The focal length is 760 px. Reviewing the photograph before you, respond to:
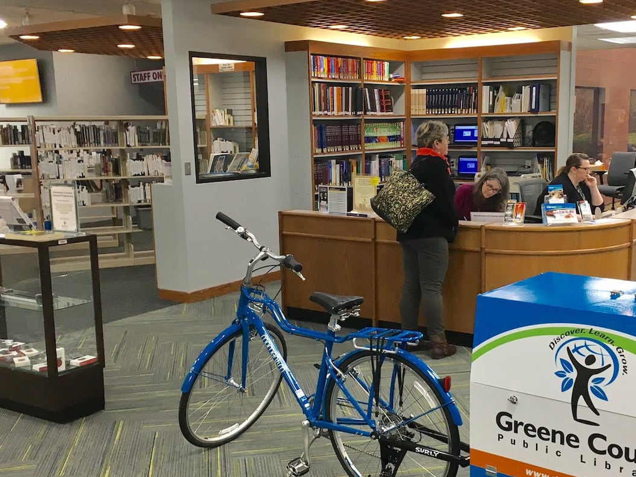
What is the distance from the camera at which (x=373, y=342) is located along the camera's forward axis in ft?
10.5

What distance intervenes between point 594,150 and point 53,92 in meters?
10.1

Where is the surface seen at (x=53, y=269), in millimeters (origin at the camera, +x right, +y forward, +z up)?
(-1479, 4381, -176)

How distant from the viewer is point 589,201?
6.61 meters

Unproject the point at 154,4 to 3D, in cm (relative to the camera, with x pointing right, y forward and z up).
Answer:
(-183, 886, 263)

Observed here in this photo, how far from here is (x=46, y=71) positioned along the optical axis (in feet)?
42.9

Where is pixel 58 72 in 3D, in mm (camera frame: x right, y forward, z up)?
(-4220, 12872, 2697)

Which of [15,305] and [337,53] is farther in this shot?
[337,53]

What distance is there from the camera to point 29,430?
14.4ft

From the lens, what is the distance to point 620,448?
2.24 meters

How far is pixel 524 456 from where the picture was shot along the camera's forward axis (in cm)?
247

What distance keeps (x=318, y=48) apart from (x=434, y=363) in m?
4.28

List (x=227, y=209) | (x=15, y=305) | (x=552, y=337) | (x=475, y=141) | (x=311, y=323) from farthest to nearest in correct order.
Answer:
(x=475, y=141), (x=227, y=209), (x=311, y=323), (x=15, y=305), (x=552, y=337)

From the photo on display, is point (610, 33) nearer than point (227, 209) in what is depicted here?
No

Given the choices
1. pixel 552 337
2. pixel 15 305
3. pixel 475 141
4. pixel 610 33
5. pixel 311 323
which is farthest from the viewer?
pixel 610 33

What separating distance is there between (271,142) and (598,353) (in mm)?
6243

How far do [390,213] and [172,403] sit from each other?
188cm

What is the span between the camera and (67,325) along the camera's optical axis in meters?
4.52

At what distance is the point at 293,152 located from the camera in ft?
27.8

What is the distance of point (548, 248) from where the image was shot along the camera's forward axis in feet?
17.2

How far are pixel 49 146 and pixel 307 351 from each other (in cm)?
607

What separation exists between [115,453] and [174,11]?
449cm
